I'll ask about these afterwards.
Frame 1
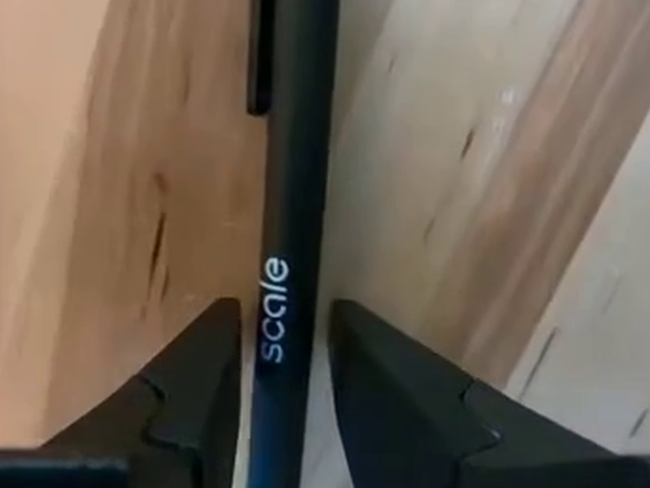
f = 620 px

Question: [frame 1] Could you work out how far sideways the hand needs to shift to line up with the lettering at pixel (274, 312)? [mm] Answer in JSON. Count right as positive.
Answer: {"right_mm": -5}

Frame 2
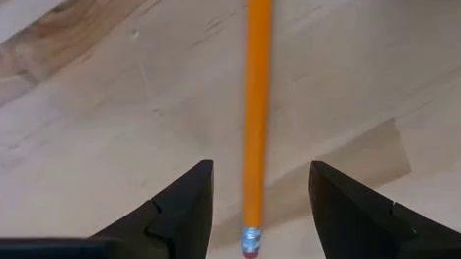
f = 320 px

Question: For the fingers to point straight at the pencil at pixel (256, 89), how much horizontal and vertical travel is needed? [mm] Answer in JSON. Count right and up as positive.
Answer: {"right_mm": -4, "up_mm": 27}

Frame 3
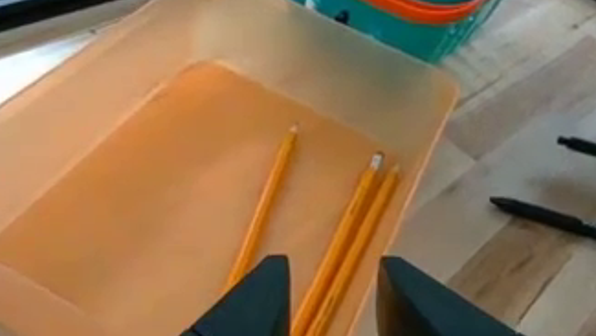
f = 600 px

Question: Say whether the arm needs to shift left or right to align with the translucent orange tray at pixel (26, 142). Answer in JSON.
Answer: {"value": "left"}

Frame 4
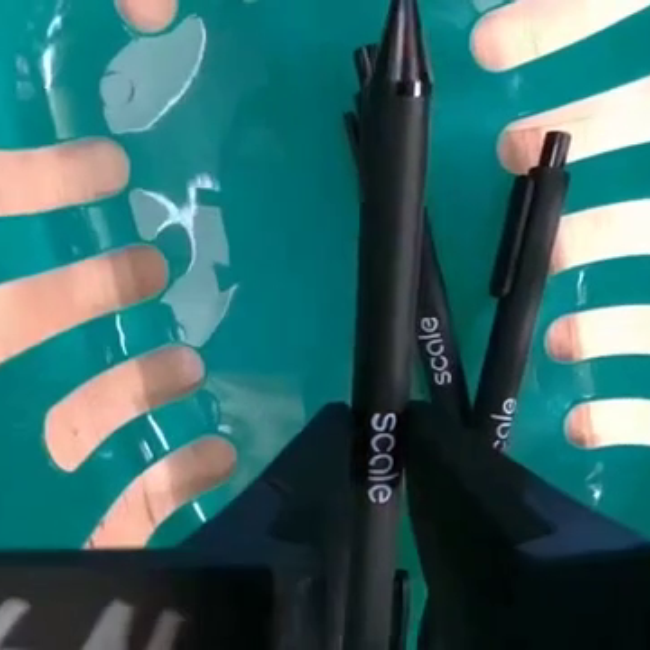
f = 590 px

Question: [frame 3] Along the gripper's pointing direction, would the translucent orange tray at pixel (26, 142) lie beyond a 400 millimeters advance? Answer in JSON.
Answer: {"value": false}

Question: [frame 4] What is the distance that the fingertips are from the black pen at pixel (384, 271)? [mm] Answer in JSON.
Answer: {"value_mm": 33}

